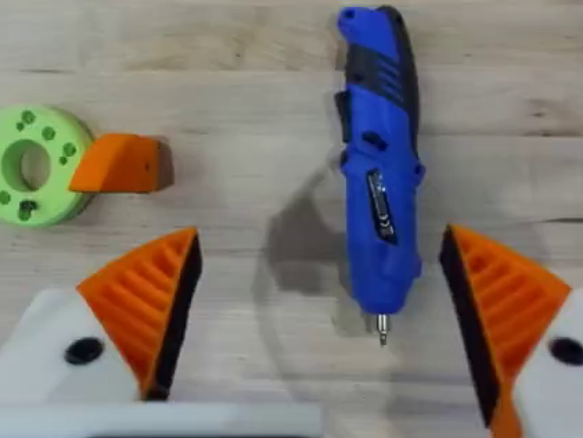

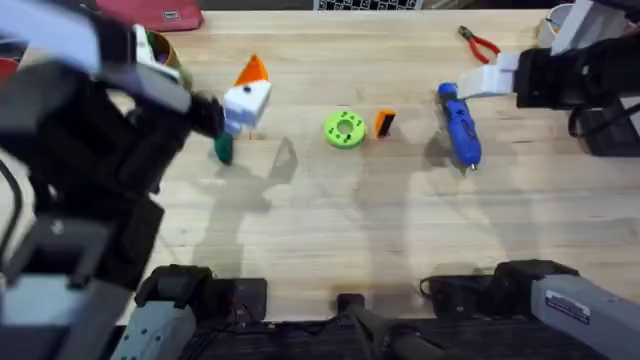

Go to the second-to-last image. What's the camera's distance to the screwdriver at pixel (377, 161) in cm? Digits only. 32.1
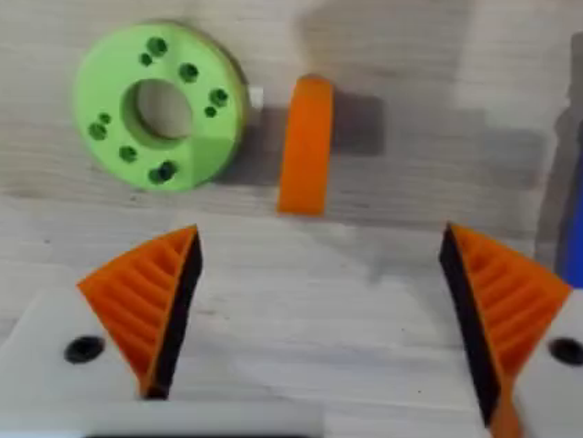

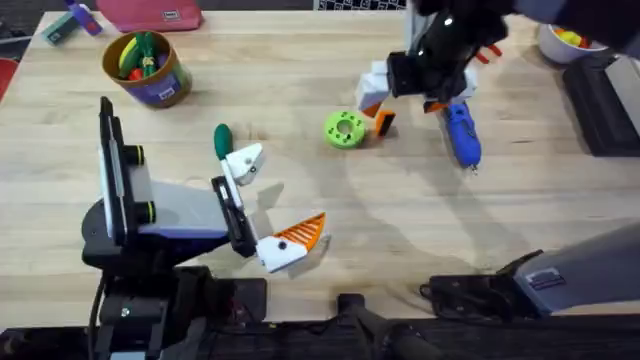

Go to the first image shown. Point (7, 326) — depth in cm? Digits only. 40.1
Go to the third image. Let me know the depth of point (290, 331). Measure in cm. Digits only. 34.8
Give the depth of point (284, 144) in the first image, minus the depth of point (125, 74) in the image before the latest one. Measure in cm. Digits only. 11.0
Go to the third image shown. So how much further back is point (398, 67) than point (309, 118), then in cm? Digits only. 4.3
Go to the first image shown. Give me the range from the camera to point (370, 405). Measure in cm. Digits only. 37.2
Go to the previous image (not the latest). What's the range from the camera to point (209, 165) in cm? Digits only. 27.6
